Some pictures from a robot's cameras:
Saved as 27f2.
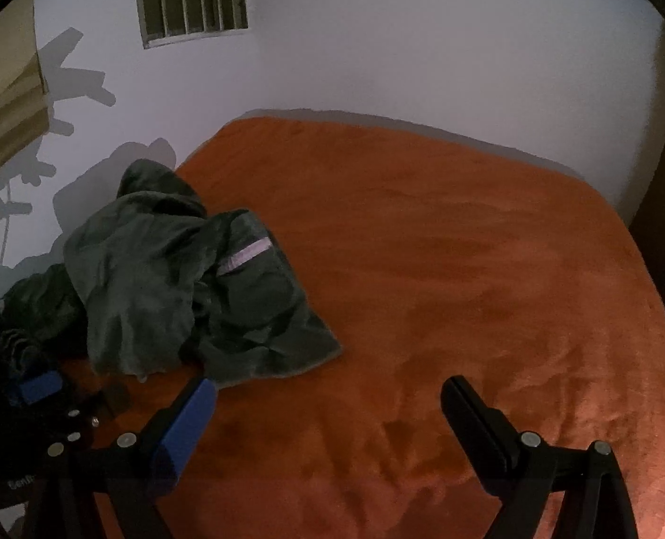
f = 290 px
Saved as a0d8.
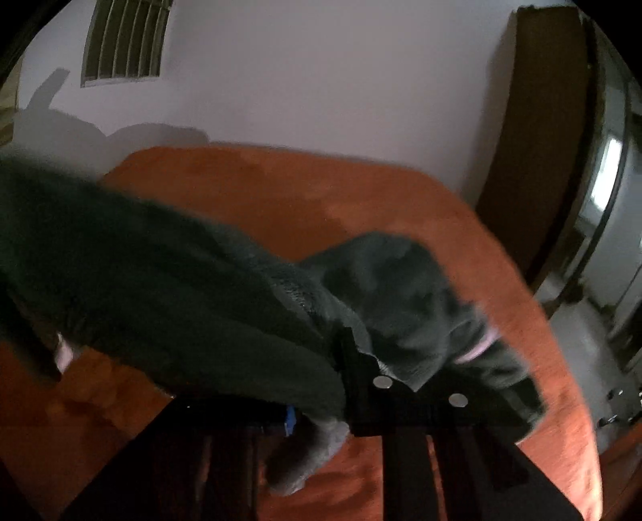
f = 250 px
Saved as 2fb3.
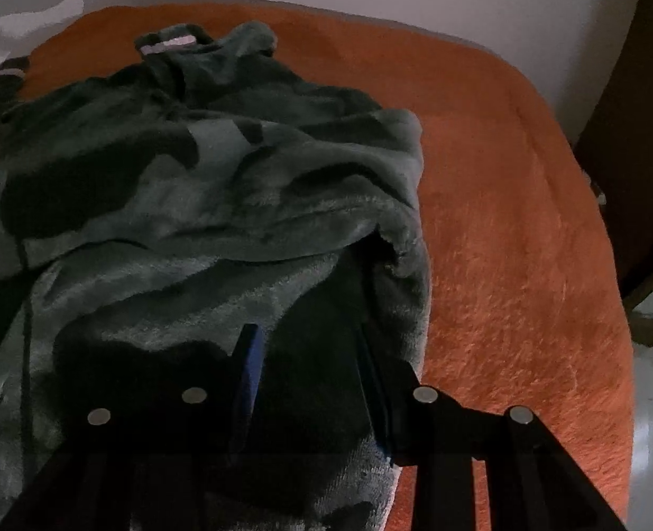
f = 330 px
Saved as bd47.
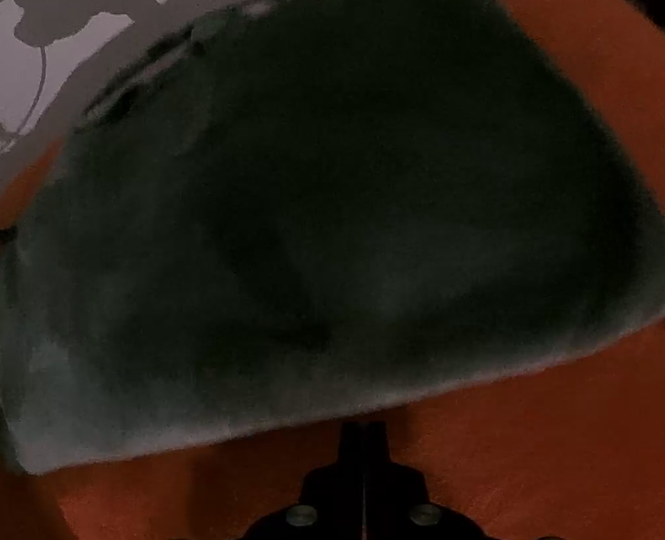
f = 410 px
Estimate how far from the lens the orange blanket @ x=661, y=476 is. about 10.2 centimeters
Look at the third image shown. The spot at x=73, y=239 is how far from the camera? about 16.6 centimeters
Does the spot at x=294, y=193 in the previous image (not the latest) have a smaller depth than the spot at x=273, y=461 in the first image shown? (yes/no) yes
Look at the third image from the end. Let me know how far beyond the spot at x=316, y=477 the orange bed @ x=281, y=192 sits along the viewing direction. about 43.5 centimeters
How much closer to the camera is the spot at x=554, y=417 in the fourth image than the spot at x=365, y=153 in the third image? 8.4 centimeters
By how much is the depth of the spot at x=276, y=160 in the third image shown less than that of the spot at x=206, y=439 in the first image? 6.2 centimeters
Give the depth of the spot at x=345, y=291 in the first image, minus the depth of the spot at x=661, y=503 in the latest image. 32.9 centimeters
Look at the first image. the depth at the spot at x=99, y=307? about 28.0 centimeters
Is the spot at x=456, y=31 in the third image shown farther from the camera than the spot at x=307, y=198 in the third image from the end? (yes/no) yes
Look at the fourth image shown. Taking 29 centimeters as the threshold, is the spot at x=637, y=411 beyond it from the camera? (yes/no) no
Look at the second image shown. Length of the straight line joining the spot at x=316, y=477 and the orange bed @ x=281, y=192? about 58.0 centimeters
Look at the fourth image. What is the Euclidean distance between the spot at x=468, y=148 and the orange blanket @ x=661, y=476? about 15.2 centimeters
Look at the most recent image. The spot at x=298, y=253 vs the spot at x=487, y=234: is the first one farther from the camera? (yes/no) yes
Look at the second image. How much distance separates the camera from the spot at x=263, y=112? about 101.9 centimeters
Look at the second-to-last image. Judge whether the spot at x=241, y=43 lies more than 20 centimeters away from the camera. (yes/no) yes
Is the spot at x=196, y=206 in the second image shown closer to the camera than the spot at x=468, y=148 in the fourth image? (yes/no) no
